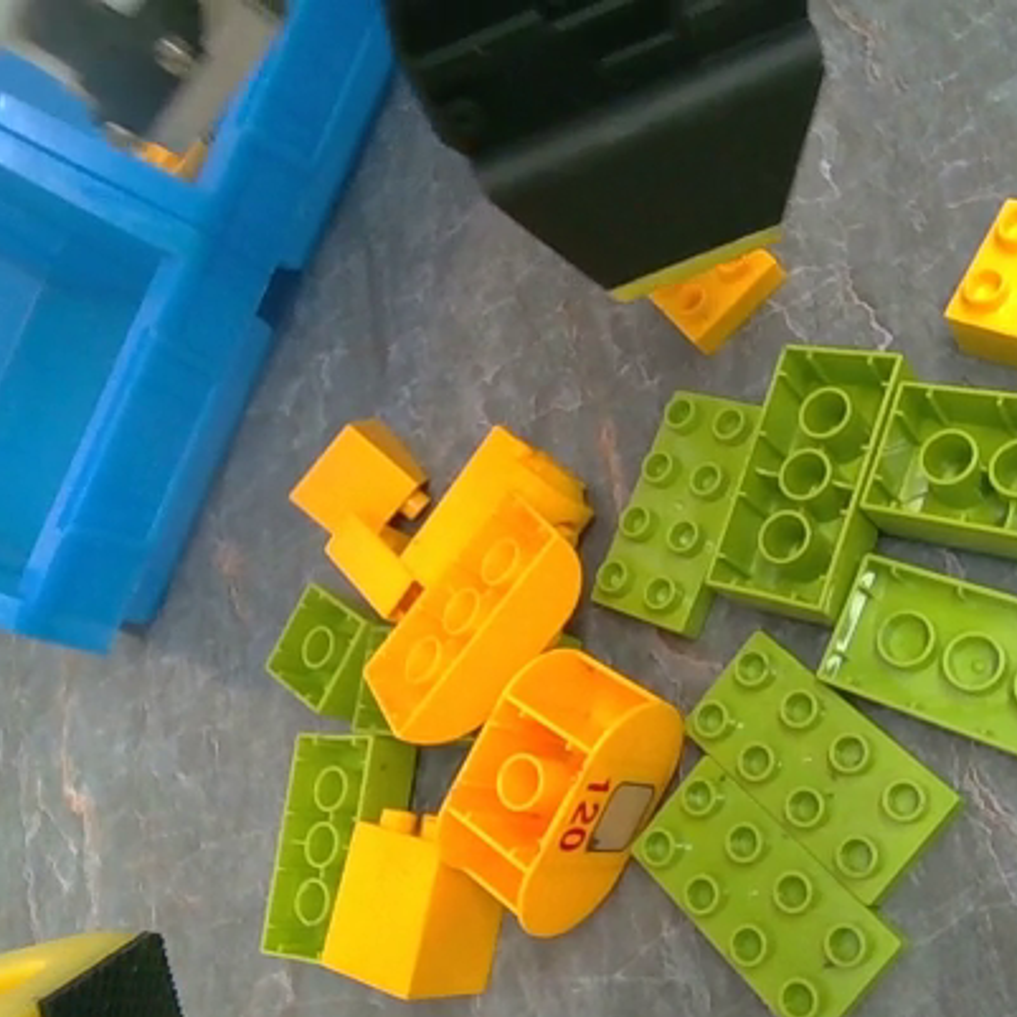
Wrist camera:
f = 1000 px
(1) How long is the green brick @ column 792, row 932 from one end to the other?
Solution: 2.4 in
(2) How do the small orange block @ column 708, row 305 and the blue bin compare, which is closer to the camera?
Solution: The small orange block
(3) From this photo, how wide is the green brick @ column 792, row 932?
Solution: 1.2 in
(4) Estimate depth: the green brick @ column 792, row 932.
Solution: 8.8 in
